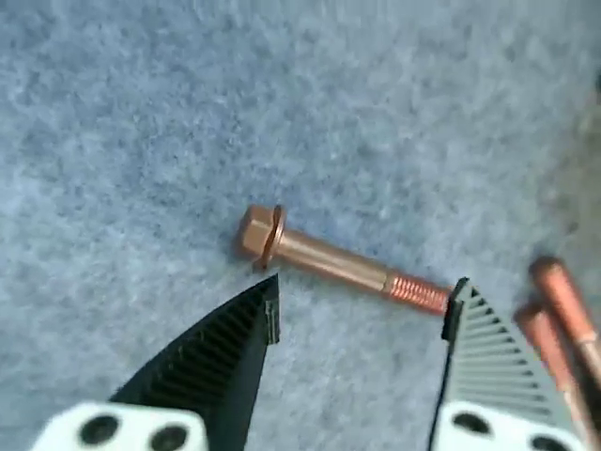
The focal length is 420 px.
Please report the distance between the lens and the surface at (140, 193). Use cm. 11.8cm
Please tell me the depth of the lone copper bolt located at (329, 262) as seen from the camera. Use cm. 12.3cm
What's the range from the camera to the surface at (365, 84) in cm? 11.8cm
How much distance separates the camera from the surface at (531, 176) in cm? 13.1cm
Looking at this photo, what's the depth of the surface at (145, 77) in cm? 11.2cm
